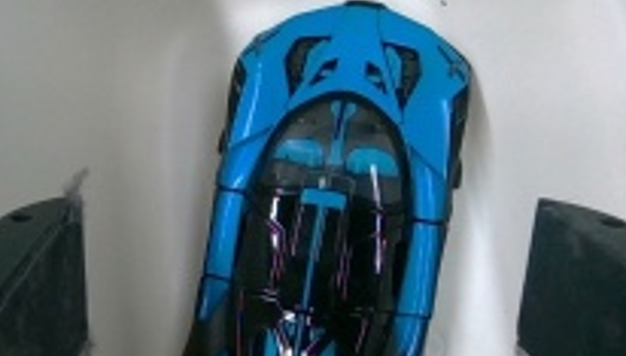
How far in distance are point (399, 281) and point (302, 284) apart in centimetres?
2.5

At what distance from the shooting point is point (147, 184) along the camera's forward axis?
21.7cm

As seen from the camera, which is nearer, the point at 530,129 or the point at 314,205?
the point at 314,205

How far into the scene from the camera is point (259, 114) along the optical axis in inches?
7.45

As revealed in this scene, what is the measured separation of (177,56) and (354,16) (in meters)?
0.065

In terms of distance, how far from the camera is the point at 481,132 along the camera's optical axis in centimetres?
21.2

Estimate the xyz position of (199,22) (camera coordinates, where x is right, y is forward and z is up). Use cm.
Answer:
(-4.0, 22.7, 5.4)

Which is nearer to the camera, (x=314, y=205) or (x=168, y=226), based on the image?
(x=314, y=205)

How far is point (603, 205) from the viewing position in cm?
20.4

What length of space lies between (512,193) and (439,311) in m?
0.042

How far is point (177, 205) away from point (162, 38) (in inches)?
2.26

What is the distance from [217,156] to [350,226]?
0.062 m

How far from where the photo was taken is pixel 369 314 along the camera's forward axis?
17.2 centimetres

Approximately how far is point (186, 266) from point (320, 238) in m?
0.057

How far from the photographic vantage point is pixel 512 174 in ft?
0.685

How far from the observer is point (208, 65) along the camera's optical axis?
0.223m

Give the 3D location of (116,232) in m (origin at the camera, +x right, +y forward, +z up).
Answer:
(-0.063, 0.207, -0.018)

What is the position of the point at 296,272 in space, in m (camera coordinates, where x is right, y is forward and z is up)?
(-0.005, 0.174, -0.025)

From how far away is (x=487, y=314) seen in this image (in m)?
0.202

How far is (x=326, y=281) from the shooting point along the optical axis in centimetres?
17.3
